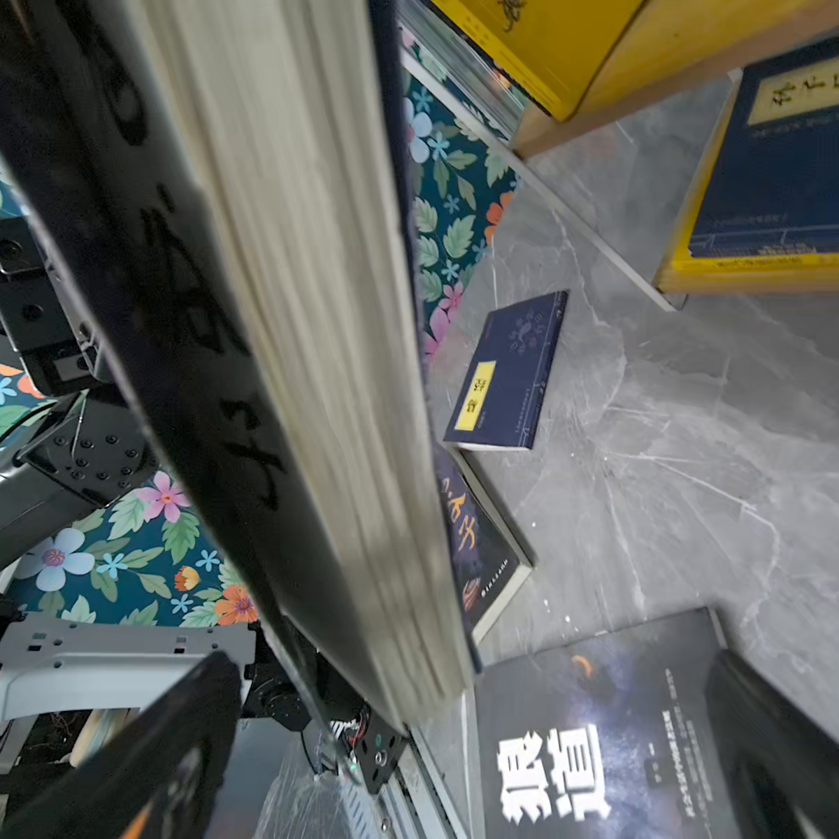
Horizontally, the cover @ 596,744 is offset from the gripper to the right.
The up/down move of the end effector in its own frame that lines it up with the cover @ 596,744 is 24.7 centimetres down.
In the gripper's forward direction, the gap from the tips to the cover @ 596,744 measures 12.6 centimetres.
